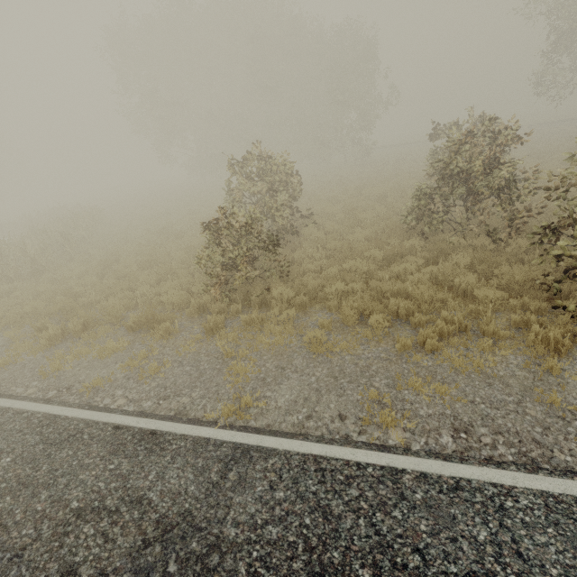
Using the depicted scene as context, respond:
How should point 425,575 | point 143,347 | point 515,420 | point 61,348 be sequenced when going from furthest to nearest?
point 61,348 > point 143,347 > point 515,420 > point 425,575

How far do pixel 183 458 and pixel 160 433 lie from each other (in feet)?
2.23

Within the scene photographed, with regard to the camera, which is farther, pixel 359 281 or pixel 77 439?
pixel 359 281

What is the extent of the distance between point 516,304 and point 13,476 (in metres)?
8.99

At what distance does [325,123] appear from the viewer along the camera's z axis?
2888 cm

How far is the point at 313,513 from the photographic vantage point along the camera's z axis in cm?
305

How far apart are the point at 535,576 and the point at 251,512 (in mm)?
2558

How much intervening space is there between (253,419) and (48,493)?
2.72m

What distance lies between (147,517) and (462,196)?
11.3 metres

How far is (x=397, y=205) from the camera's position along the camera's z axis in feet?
44.1

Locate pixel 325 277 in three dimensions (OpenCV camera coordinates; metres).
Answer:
(0.99, -0.31, 7.81)

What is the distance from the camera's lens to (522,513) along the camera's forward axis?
2.80 meters

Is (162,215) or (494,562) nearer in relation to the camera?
(494,562)

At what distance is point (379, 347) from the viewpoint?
5461 millimetres

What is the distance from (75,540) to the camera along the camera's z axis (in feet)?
10.3

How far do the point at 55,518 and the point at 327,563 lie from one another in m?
3.19

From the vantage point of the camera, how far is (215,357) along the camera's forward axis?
5.98 meters

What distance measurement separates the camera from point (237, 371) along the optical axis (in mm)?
5430

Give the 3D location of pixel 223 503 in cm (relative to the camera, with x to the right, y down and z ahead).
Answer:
(-74, 244, 327)

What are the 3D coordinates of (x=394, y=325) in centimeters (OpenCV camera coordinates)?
(220, 76, 600)

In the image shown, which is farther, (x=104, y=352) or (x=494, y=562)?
(x=104, y=352)

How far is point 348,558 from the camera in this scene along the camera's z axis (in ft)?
8.77

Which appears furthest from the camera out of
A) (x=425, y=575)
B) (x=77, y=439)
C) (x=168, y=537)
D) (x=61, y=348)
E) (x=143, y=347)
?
(x=61, y=348)
